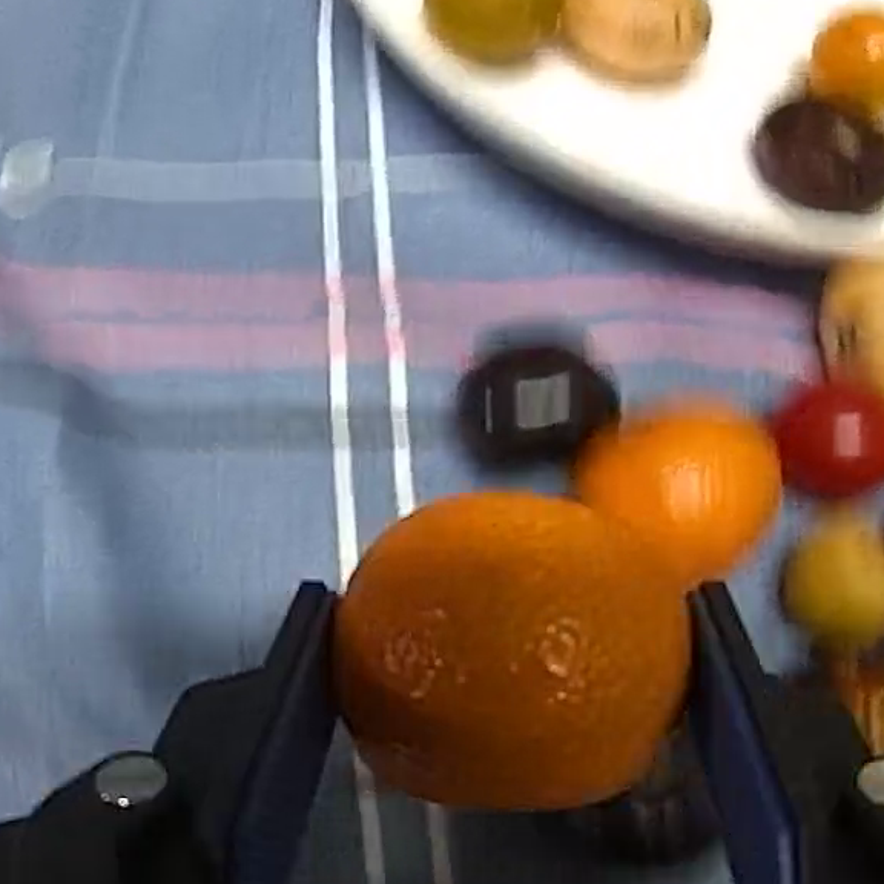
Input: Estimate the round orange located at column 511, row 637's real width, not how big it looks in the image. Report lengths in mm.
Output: 42 millimeters
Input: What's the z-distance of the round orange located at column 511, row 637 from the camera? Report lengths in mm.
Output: 100 millimeters
